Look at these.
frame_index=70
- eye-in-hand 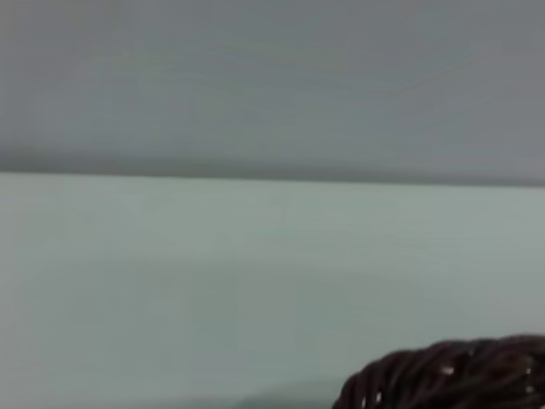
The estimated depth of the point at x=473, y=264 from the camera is 445mm.
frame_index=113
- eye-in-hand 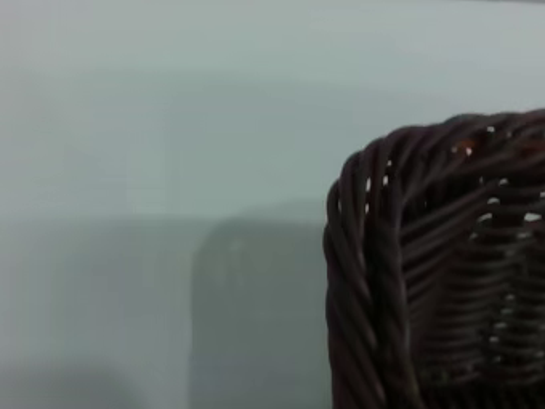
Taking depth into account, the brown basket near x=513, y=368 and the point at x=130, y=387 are 117mm apart.
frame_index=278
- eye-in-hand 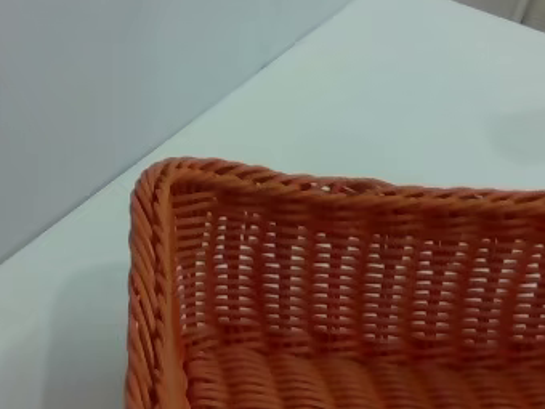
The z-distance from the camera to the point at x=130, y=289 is 356mm.
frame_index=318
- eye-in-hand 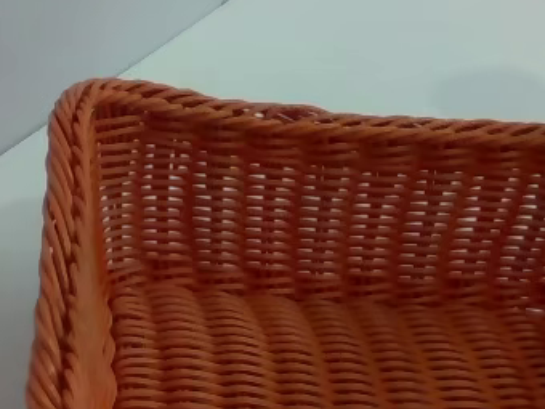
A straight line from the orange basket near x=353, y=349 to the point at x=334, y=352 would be 9mm long.
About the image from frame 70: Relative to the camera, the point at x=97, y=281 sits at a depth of 387mm.
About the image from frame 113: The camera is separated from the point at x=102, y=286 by 299mm.
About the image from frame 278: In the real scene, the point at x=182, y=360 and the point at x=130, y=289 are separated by 91mm, point to point.
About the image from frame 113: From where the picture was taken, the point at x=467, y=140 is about 245mm away.
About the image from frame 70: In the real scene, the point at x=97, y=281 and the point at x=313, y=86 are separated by 133mm, point to point.
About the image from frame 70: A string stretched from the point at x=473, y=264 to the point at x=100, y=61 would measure 187mm.
